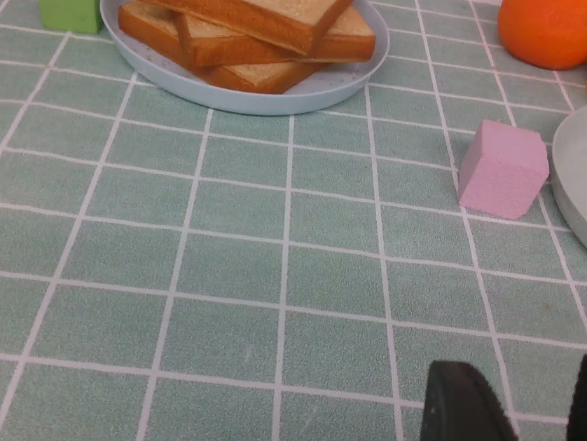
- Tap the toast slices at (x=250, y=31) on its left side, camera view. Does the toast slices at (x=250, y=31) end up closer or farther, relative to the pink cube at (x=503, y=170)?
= closer
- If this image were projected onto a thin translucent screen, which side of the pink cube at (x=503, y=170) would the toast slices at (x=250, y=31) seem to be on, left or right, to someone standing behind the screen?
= right
